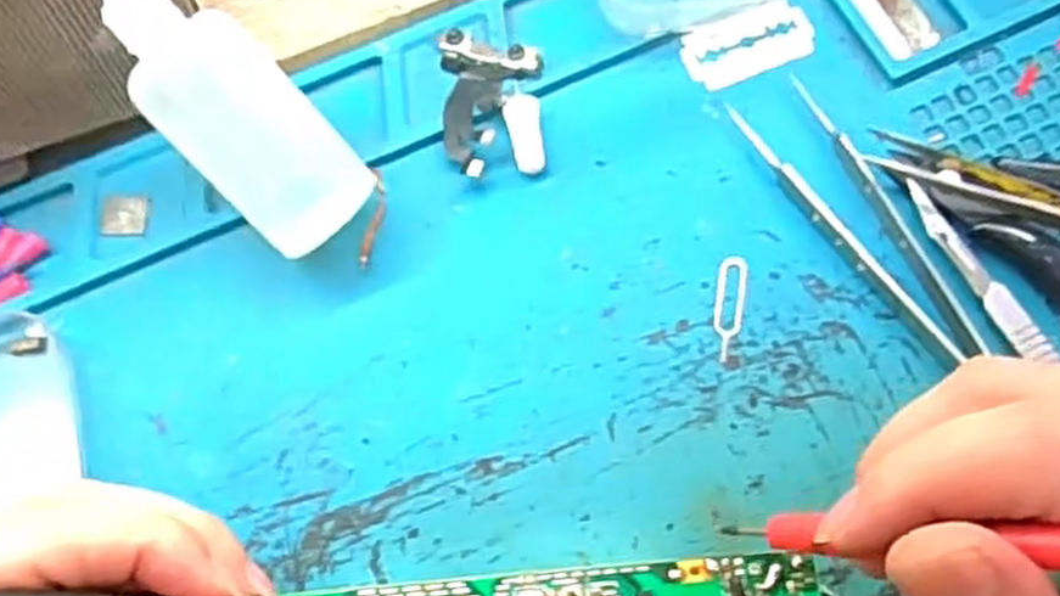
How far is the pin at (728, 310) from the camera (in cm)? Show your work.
Opposite edges: (735, 256), (723, 363)
Real size ~ 3.2 cm
Size in the image = sqrt((735 - 723)**2 + (363 - 256)**2) = 108 px
Focal length ~ 960 px
Depth = focal length * real size / size in the image = 960 * 3.2 / 108 = 28.4 cm
